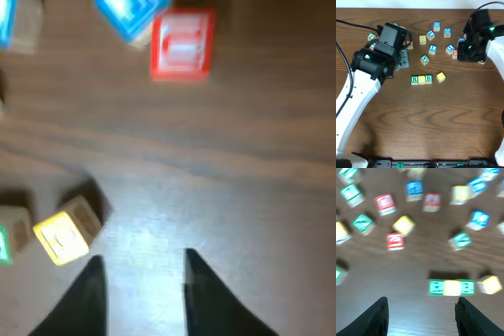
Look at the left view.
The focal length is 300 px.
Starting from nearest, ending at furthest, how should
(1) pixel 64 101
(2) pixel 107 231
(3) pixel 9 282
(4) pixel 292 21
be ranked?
(4) pixel 292 21 < (1) pixel 64 101 < (2) pixel 107 231 < (3) pixel 9 282

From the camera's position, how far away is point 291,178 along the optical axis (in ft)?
0.643

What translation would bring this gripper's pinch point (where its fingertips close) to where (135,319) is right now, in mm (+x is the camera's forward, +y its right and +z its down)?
(145, -15, 86)

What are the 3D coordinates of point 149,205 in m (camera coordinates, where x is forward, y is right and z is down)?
(0.212, -0.013, 0.026)

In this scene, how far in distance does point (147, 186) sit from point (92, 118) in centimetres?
6.0

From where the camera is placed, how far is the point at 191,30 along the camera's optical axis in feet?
0.498

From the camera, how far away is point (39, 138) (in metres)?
0.209

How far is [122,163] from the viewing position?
0.207 m

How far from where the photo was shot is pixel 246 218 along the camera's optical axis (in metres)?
0.206

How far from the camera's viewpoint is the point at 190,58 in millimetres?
155

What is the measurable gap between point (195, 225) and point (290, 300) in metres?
0.084

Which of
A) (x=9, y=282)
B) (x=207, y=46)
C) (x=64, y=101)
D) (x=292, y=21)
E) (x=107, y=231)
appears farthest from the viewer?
(x=9, y=282)

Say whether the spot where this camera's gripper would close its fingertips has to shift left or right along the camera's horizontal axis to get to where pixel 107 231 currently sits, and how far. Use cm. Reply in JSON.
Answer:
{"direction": "left", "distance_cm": 3.4}

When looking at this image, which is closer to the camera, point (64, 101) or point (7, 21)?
point (7, 21)

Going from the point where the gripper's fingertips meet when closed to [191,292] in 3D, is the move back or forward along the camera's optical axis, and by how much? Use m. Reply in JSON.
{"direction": "back", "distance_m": 0.017}

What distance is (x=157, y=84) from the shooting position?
0.190 meters

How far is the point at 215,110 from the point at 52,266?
0.572 feet

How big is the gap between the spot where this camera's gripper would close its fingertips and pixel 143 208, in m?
0.119

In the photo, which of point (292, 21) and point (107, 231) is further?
point (107, 231)

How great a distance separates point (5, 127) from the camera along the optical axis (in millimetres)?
210

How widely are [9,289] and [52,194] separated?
10.4 cm

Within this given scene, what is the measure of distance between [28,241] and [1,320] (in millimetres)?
101

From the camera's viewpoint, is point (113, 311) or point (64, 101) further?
point (113, 311)

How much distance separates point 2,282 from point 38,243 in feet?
0.192

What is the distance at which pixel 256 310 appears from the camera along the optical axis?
22.3 centimetres

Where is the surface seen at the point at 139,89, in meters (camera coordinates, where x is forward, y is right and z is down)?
(0.192, -0.019, -0.050)

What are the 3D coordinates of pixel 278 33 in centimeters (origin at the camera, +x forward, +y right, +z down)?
(17.6, 6.1, -7.6)
